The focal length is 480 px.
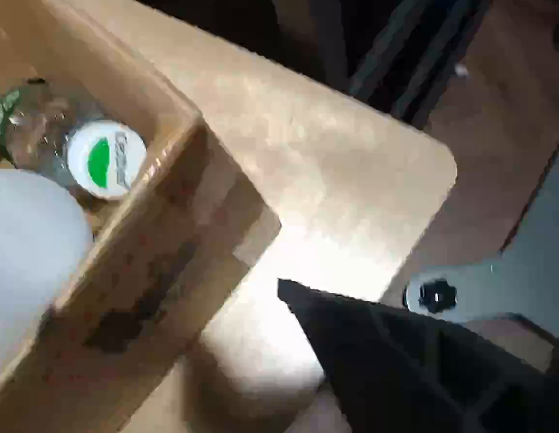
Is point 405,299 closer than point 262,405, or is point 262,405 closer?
point 262,405

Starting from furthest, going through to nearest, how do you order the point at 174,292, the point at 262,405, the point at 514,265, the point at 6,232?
1. the point at 514,265
2. the point at 262,405
3. the point at 174,292
4. the point at 6,232

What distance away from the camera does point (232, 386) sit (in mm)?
293

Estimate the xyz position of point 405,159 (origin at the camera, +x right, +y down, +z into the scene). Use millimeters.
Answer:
(78, -34, 309)

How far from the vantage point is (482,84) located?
1.091m

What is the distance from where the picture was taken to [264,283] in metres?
0.304

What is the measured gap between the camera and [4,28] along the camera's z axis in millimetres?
283

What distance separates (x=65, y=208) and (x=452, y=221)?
93.2 cm

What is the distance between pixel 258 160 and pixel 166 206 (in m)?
0.137

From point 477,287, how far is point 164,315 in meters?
0.806

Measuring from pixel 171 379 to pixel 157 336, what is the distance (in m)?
0.055

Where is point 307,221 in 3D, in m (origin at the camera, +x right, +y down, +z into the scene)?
(0.019, 0.004, 0.309)

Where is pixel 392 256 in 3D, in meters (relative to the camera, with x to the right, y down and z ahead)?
(0.066, 0.023, 0.297)

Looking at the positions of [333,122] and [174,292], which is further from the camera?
[333,122]

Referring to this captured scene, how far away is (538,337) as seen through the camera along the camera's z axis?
94.6cm

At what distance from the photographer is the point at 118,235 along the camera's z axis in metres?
0.178

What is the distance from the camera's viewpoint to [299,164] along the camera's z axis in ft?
1.045

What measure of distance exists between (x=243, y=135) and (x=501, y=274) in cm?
75.7

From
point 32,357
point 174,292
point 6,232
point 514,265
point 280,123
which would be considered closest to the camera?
point 32,357

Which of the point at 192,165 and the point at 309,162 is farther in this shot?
the point at 309,162

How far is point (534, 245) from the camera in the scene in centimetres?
93.6

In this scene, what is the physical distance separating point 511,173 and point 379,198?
84.7 centimetres

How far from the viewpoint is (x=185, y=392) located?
295mm
